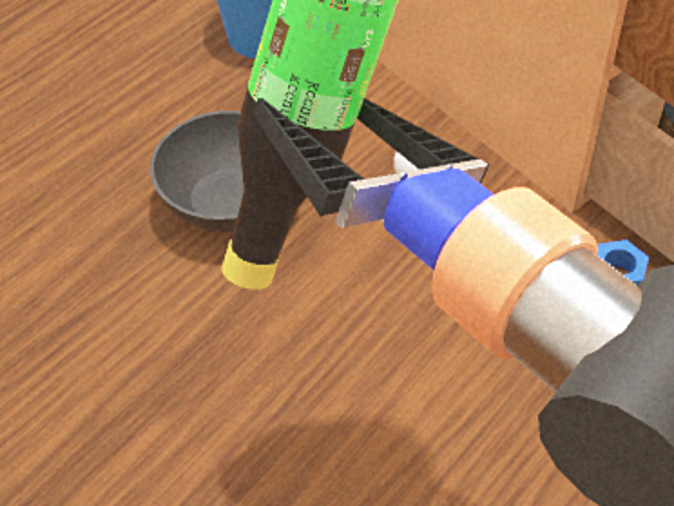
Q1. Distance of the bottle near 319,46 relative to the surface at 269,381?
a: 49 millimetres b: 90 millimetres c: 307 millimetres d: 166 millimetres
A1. c

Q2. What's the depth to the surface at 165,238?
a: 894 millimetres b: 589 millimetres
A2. a

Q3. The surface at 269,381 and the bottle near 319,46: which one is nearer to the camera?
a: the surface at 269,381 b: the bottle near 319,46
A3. b

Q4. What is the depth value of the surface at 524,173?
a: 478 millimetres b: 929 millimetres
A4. b

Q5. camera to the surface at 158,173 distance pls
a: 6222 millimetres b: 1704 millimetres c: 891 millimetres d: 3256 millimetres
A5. c

